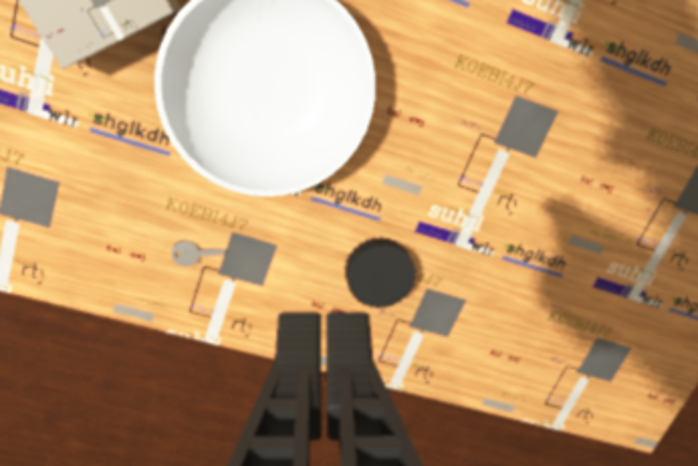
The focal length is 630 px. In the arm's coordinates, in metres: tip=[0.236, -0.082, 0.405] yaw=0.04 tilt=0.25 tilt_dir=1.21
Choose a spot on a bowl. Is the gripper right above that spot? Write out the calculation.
Bowl: at (265, 83)
Going straight down, the gripper lands at: (273, 76)
Offset right in the image ≈ -0.005 m
Offset up in the image ≈ -0.005 m
Image right, in the arm's axes = (cos(yaw), sin(yaw)) = (cos(0.04), sin(0.04)) = (0.999, 0.040)
Image up, in the arm's axes = (-sin(yaw), cos(yaw)) = (-0.040, 0.999)
Move = offset right × image right + offset up × image up = -0.005 × (0.999, 0.040) + (-0.005) × (-0.040, 0.999) = (-0.005, -0.005) m
Target = tip + move = (0.236, -0.082) + (-0.005, -0.005) = (0.231, -0.087) m
Length of the move = √((-0.005)² + (-0.005)²) = 0.007 m
Lined up (within 0.02 m)? 0.007 < 0.02, so yes
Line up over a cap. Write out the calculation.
Cap: at (380, 273)
Going straight down, the gripper lands at: (273, 76)
Offset right in the image ≈ 0.073 m
Offset up in the image ≈ -0.144 m
Image right, in the arm's axes = (cos(yaw), sin(yaw)) = (cos(0.04), sin(0.04)) = (0.999, 0.040)
Image up, in the arm's axes = (-sin(yaw), cos(yaw)) = (-0.040, 0.999)
Move = offset right × image right + offset up × image up = 0.073 × (0.999, 0.040) + (-0.144) × (-0.040, 0.999) = (0.079, -0.141) m
Target = tip + move = (0.236, -0.082) + (0.079, -0.141) = (0.315, -0.223) m
Length of the move = √(0.079² + (-0.141)²) = 0.162 m
Lined up before the move (within 0.02 m)? 0.162 ≥ 0.02, so no
